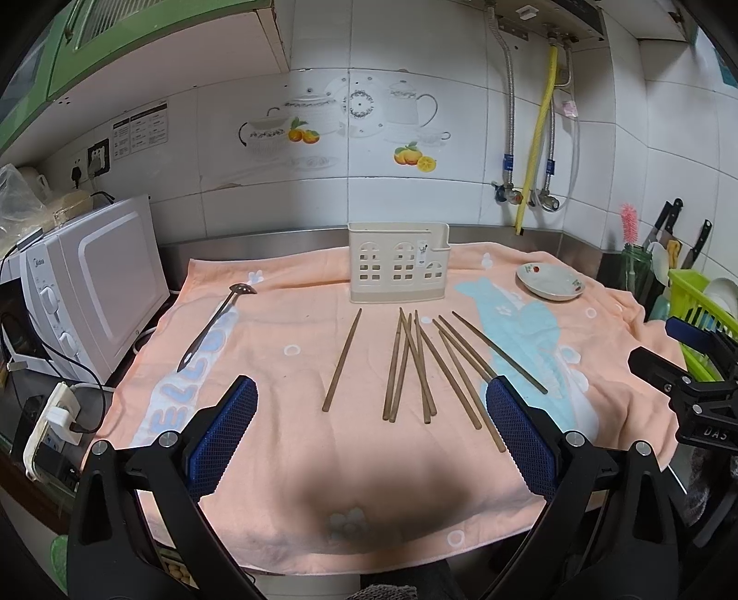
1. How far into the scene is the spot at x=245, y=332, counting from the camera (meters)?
0.428
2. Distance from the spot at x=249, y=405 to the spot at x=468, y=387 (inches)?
12.3
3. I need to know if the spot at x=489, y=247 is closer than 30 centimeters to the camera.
No.
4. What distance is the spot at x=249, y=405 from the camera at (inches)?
4.0
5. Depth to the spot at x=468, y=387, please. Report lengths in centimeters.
34.8
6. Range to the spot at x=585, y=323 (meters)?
0.467
